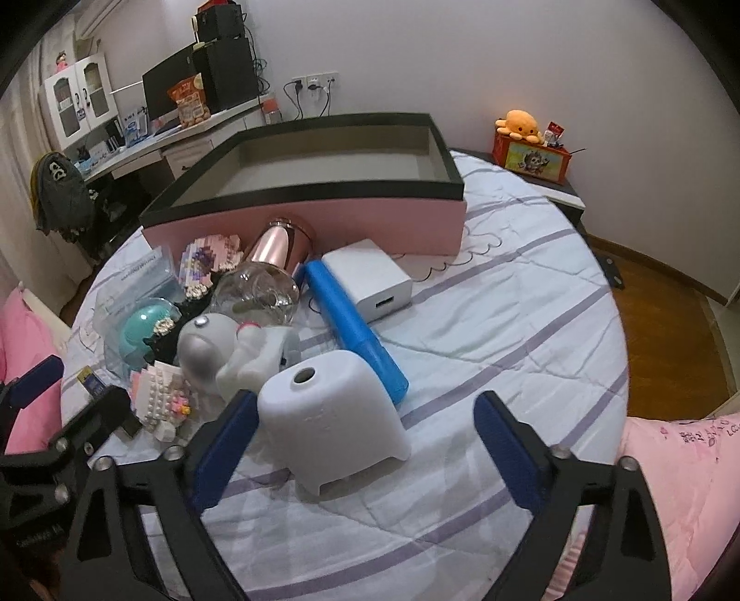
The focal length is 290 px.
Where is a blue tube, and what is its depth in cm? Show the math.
Position in the image: (356, 328)
Opposite edges: (338, 344), (367, 324)
Size in pixels = √((367 − 338)² + (344 − 324)²) = 35 px
True size ≈ 1.8 cm
Distance = focal length × true size / size in pixels = 290 × 1.8 / 35 = 14.9 cm
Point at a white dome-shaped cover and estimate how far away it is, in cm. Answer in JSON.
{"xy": [332, 425], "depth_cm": 9.4}
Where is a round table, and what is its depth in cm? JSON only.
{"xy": [531, 296], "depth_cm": 17.2}
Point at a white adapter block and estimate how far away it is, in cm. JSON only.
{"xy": [371, 277], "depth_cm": 16.8}
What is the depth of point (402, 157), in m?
0.321
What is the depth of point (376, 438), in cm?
10.2
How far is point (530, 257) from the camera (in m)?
0.197
